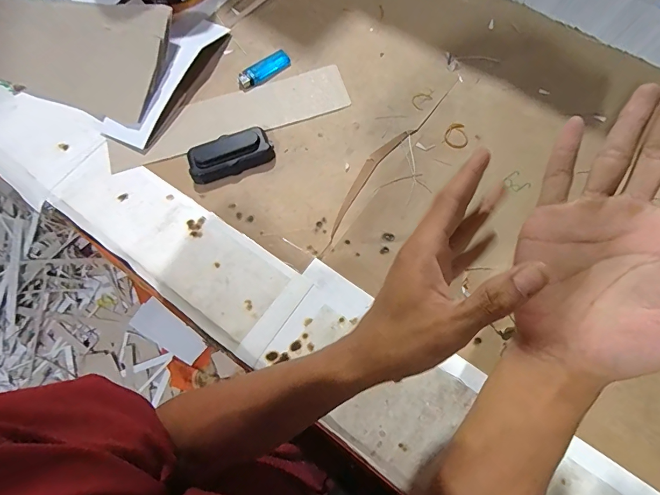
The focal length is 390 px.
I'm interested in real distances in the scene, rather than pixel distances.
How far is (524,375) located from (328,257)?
26.1 cm

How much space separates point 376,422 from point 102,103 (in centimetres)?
60.8

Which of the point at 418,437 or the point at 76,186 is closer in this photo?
the point at 418,437

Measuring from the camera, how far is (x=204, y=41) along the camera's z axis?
57.6 centimetres

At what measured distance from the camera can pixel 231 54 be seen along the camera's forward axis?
601 millimetres

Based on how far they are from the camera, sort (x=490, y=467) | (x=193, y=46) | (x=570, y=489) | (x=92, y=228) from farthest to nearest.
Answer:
(x=193, y=46)
(x=92, y=228)
(x=570, y=489)
(x=490, y=467)

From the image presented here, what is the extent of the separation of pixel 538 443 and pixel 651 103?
0.226 metres

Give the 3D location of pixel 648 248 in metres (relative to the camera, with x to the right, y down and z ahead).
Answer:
(0.181, 0.000, 0.215)

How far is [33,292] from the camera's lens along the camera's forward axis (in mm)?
1192

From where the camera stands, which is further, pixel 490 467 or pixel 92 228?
pixel 92 228

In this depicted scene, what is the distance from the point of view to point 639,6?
0.515m

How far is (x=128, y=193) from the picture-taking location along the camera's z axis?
52.1 centimetres

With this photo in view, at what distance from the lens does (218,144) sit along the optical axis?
0.518 m

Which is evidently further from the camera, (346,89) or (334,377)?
(346,89)

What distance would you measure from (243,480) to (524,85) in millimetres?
629

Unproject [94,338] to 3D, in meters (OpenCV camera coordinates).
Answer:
(-0.683, 0.264, 1.183)

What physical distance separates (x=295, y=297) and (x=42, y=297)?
3.586 ft

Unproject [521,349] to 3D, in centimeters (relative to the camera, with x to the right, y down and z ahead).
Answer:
(13.2, 7.0, 26.4)

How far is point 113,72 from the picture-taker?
59.1 centimetres

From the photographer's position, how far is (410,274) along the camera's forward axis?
0.818 feet

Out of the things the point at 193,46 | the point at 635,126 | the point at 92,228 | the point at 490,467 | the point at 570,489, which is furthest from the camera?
the point at 193,46

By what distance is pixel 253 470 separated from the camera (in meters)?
0.445

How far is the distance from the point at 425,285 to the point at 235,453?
0.226 meters
